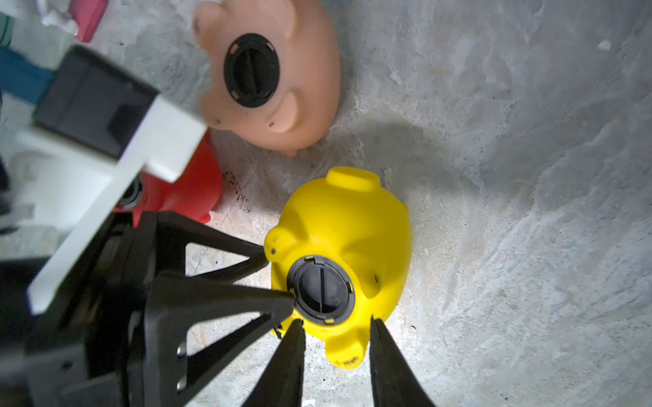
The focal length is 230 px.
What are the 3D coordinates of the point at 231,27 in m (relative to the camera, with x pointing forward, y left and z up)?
(0.152, 0.067, 0.108)

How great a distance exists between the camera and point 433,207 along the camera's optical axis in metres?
0.213

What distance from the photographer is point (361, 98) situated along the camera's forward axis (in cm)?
23.0

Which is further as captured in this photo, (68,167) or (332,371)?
(332,371)

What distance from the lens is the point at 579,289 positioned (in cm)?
18.5

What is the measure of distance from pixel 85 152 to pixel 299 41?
121mm

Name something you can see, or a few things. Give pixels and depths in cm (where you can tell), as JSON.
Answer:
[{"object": "red pig", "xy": [198, 183]}, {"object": "black round plug", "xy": [321, 288], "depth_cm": 14.8}, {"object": "peach-pink pig", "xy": [303, 88], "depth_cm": 15.4}]

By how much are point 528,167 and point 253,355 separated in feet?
1.072

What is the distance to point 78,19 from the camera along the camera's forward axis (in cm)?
32.7

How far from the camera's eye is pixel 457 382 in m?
0.208

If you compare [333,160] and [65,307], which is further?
[333,160]

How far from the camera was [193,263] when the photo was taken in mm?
284

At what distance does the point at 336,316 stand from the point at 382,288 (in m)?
0.036

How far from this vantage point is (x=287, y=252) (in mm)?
142

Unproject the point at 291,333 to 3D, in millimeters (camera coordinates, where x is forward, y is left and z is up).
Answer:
(86, 15, -47)

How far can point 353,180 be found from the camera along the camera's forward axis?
0.150 m

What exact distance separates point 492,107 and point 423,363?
0.743 feet

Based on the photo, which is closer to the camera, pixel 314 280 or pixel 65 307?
pixel 65 307
